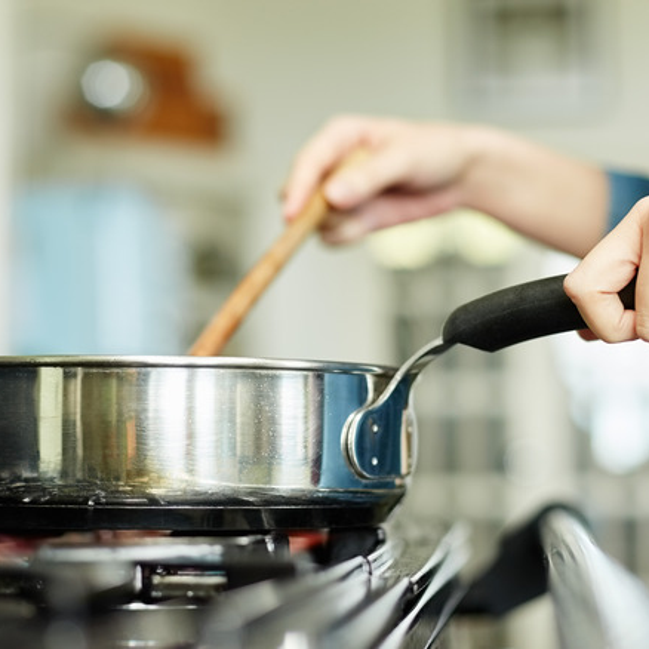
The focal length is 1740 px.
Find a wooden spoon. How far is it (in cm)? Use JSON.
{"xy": [264, 271], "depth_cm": 92.6}
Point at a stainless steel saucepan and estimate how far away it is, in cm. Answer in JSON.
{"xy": [215, 428], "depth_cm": 68.7}
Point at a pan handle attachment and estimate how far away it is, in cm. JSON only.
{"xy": [559, 319], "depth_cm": 69.0}
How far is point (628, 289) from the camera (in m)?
0.658
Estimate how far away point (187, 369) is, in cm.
68.6
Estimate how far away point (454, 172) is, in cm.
98.0
